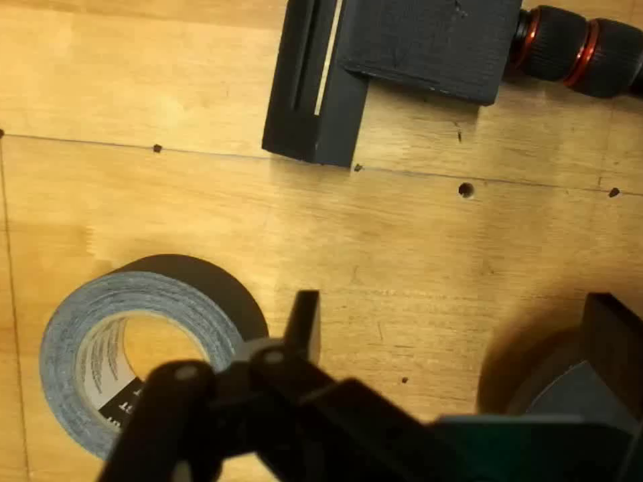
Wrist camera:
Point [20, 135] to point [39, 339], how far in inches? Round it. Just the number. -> 5
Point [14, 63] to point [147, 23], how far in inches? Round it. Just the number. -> 3
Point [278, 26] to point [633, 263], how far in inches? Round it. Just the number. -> 10
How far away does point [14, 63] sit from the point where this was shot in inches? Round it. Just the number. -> 13
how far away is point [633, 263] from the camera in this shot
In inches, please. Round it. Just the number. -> 12
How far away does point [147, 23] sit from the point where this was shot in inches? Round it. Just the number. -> 12
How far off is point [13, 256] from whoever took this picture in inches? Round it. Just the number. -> 14
